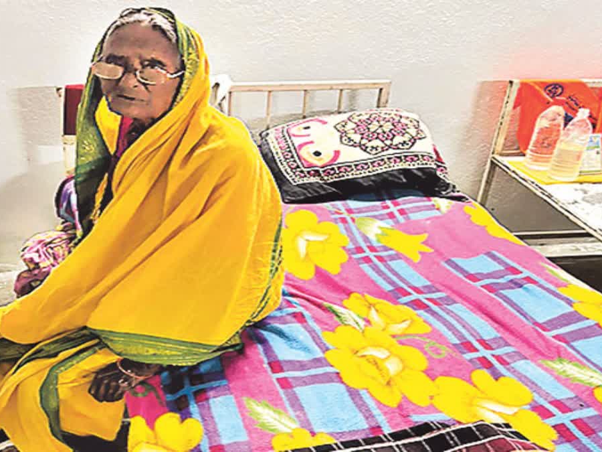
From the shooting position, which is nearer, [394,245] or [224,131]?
[224,131]

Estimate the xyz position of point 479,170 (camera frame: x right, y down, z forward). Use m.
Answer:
(0.77, -0.24, 2.60)

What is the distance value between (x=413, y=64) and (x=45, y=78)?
4.42ft

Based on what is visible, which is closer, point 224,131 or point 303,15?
point 224,131

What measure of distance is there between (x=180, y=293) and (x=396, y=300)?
0.70 m

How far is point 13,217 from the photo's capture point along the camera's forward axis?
217 centimetres

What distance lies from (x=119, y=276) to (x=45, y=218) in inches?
51.2

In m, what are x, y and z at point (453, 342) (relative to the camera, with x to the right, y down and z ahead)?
(0.36, 0.28, 1.42)

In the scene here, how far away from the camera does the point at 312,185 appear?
196 cm

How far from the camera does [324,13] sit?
210 cm

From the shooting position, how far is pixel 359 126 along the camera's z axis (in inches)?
81.3

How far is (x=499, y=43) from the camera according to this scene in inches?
91.8

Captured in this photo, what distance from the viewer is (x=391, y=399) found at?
123 cm

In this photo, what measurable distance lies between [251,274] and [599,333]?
0.91 metres

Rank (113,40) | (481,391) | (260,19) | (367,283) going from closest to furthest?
(113,40) < (481,391) < (367,283) < (260,19)

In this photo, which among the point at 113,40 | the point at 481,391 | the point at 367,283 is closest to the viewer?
the point at 113,40

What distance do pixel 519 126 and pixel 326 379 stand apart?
1.60m

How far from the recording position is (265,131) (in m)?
2.12

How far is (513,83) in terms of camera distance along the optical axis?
7.69ft

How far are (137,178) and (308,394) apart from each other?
557mm

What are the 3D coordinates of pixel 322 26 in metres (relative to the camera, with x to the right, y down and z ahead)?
(0.07, -0.72, 2.12)

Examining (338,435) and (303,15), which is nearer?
(338,435)

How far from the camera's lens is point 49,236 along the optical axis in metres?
1.71
